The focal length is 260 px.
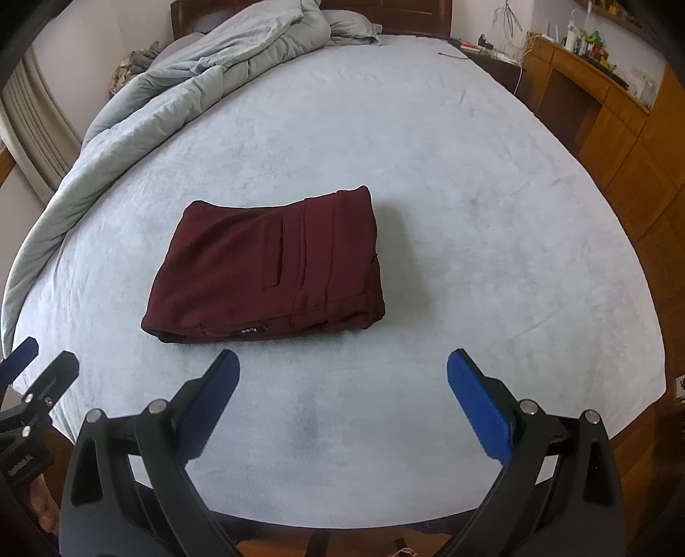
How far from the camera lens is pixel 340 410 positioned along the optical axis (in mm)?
268

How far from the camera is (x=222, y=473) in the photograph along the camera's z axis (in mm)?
234

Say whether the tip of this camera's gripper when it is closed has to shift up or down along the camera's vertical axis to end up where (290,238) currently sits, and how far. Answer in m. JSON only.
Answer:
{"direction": "up", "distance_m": 0.093}

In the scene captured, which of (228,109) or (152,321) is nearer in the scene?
(152,321)

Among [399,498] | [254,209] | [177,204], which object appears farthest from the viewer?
[177,204]

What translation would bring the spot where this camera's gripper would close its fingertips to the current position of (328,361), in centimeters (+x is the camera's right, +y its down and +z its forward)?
(-1.8, 5.5, 16.6)

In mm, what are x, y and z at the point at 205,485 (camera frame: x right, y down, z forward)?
(-175, 258, 225)

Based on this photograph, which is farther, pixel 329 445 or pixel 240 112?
pixel 240 112

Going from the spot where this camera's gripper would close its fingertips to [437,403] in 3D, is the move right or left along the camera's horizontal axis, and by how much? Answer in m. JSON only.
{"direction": "right", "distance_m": 0.106}

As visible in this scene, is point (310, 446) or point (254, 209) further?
point (254, 209)

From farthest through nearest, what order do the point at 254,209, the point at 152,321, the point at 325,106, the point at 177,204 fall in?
the point at 325,106
the point at 177,204
the point at 254,209
the point at 152,321

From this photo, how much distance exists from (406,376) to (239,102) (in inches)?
36.84

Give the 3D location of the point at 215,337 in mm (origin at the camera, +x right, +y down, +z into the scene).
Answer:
(-149, 63, 276)

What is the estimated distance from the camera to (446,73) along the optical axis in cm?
72.3

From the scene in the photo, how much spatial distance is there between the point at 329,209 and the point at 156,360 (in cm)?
33.6

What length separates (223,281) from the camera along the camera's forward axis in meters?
0.301

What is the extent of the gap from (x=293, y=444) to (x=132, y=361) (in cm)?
29.1

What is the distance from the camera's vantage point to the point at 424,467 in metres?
0.228

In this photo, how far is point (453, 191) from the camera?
0.416 m

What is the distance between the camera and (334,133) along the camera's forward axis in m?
0.533

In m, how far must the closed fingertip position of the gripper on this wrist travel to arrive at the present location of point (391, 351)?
0.181

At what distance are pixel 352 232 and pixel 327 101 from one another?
56.0 centimetres

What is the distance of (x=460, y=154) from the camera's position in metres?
0.470

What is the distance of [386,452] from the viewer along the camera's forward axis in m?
0.242

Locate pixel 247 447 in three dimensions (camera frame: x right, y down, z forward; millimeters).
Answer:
(-113, 194, 252)

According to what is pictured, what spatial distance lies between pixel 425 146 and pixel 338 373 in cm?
47.7

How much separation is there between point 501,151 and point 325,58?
870 millimetres
